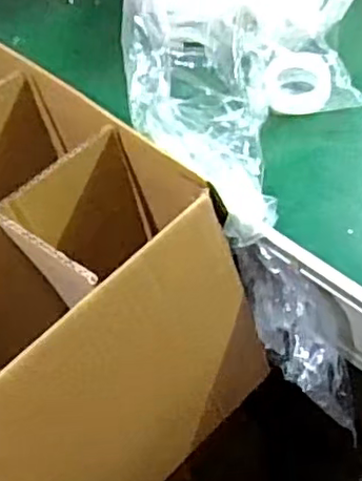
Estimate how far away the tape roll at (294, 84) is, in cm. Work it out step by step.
Endpoints: (266, 83), (332, 83)
Actual size ≈ 6.3 cm
Size in the image = 332 - 266 = 66 px
Focal length ≈ 650 px
Distance = focal length * actual size / size in the image = 650 * 6.3 / 66 = 62.0 cm
